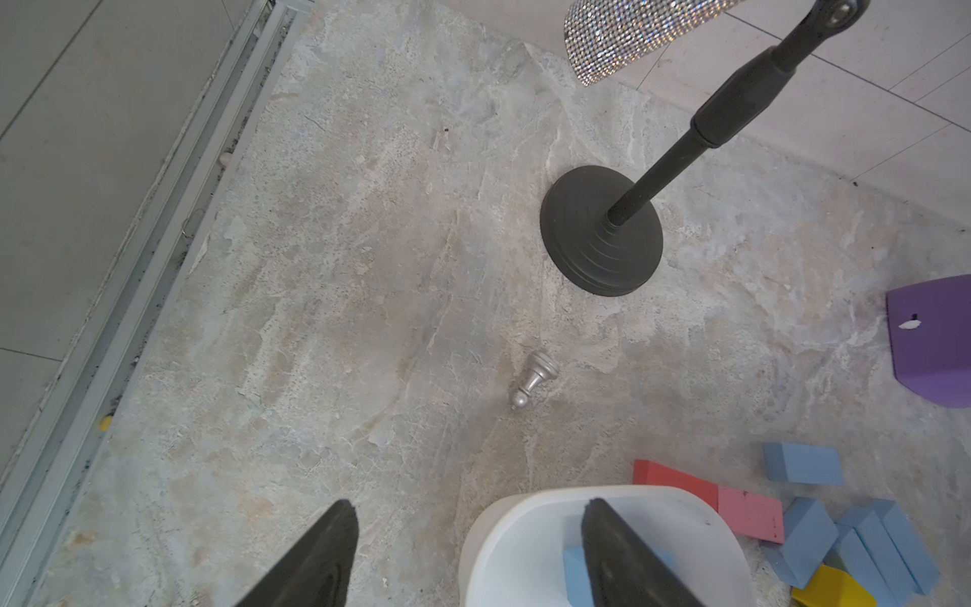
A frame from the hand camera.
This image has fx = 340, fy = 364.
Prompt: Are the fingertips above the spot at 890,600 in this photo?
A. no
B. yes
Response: B. yes

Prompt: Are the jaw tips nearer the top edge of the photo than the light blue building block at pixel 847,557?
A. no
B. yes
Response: B. yes

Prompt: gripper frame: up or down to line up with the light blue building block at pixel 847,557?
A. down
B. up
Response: A. down

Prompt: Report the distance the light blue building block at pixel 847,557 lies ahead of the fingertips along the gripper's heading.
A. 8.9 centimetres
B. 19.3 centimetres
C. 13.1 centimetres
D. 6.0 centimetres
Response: A. 8.9 centimetres

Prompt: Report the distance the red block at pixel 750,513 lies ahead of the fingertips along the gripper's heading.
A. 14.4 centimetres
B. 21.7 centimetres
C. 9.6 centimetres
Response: C. 9.6 centimetres

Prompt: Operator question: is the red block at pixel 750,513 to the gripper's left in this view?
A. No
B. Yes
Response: A. No

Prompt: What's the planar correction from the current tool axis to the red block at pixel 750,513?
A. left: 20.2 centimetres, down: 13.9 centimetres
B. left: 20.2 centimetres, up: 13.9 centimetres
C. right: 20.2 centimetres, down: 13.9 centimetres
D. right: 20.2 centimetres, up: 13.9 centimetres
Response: C. right: 20.2 centimetres, down: 13.9 centimetres

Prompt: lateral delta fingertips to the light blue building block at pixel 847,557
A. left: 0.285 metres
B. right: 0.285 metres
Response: B. right: 0.285 metres

